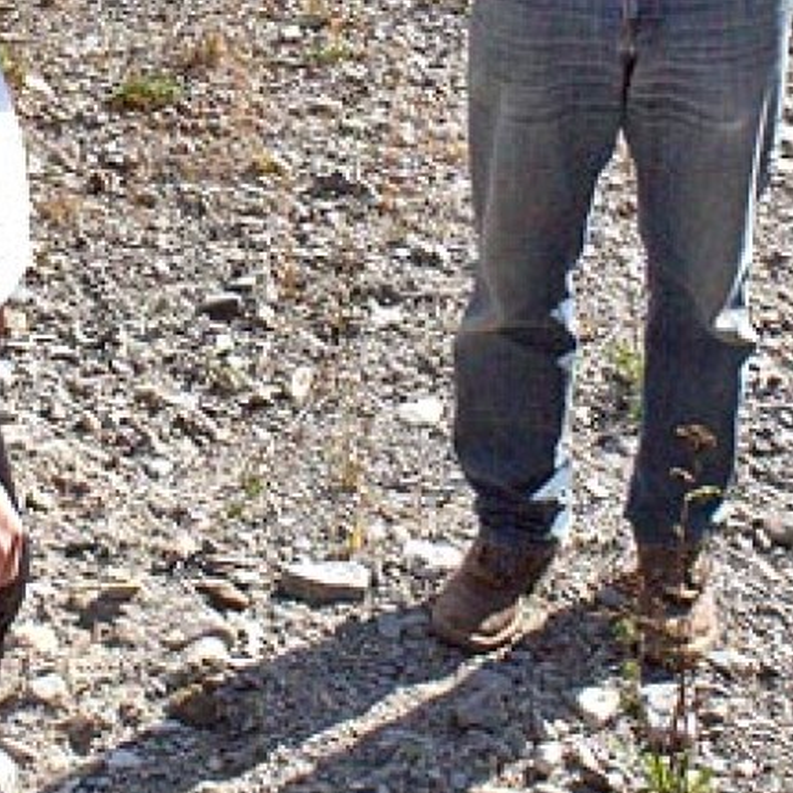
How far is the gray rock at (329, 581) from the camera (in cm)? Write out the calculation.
Opposite edges: (275, 583), (371, 584)
Actual size ≈ 15.9 cm
Size in pixels = √((371 − 275)² + (584 − 583)²) = 96 px
Focal length ≈ 2100 px
Depth = focal length × actual size ÷ size in pixels = 2100 × 15.9 ÷ 96 = 347.8 cm
